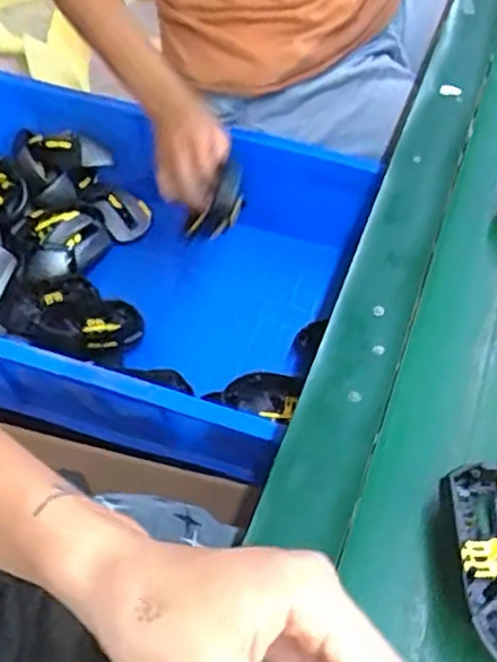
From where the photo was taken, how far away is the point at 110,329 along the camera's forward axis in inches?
32.88

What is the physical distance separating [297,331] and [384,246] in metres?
0.38

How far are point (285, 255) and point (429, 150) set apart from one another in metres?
0.40

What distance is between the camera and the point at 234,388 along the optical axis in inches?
28.33

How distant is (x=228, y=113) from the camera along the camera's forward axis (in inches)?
35.38

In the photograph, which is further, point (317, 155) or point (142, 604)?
point (317, 155)

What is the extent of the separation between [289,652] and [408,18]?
32.03 inches

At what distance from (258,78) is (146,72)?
0.460ft

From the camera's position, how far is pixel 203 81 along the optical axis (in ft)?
2.86

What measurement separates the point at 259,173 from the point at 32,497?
2.258ft

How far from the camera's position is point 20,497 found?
0.27m

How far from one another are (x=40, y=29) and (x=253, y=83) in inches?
48.18

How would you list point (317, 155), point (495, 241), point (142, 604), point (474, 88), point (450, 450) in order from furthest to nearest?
point (317, 155) > point (474, 88) > point (495, 241) > point (450, 450) > point (142, 604)

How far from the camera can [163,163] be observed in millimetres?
752

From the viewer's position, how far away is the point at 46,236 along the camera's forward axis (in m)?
0.90

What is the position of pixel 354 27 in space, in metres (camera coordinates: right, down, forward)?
(0.128, -0.353, 0.849)

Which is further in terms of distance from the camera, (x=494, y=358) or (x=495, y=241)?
(x=495, y=241)

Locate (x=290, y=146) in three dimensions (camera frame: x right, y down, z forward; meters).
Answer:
(0.054, -0.219, 0.862)

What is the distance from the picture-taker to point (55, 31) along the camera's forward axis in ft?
5.97

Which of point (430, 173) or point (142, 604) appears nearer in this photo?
point (142, 604)

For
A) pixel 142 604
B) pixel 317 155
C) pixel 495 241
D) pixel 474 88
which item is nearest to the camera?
pixel 142 604

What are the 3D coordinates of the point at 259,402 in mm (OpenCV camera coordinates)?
(12, 76, 715)

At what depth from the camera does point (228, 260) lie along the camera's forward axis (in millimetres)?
937
